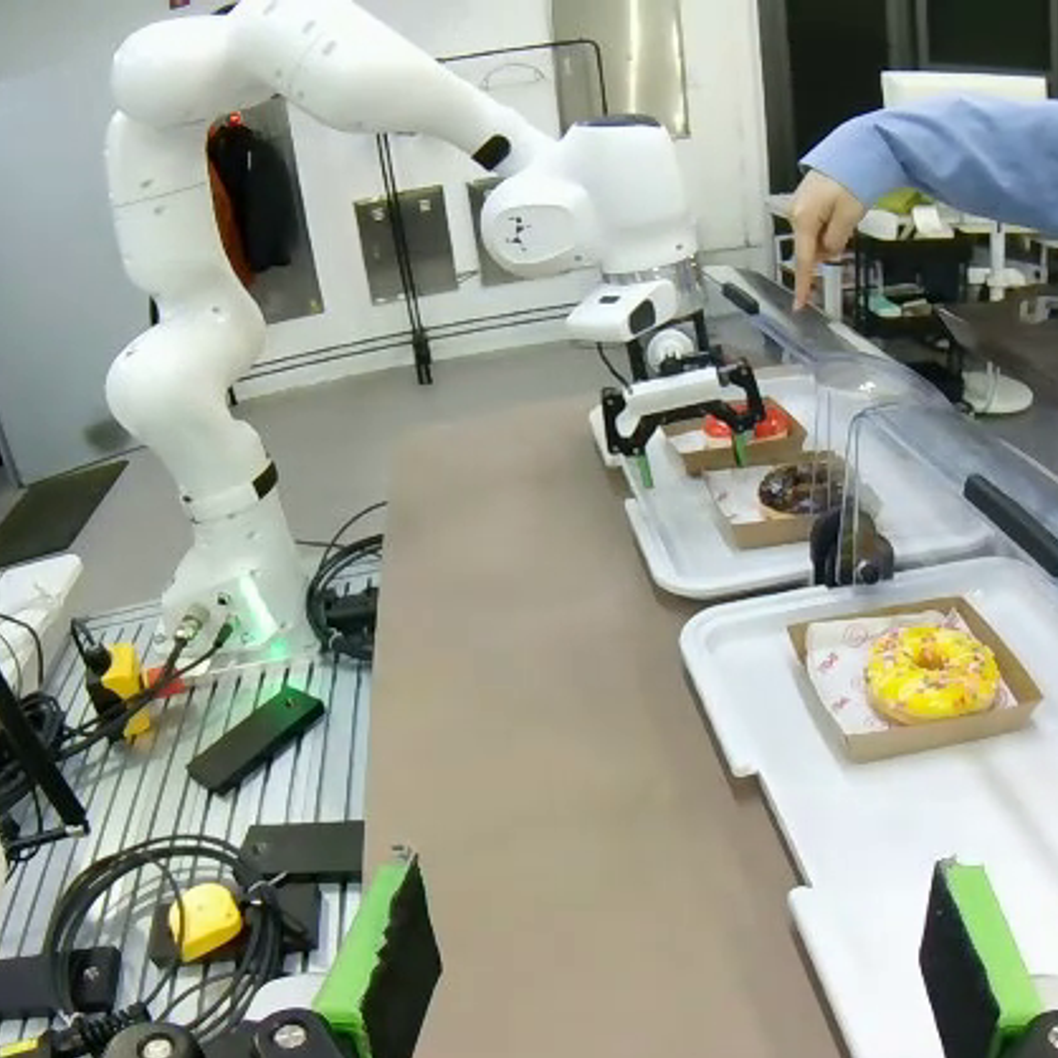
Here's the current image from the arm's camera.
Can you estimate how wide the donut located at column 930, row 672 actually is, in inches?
3.6
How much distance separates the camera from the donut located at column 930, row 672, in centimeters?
60.2
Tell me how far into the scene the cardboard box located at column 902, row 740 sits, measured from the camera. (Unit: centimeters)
57.1
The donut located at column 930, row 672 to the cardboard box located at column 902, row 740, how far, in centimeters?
5.9
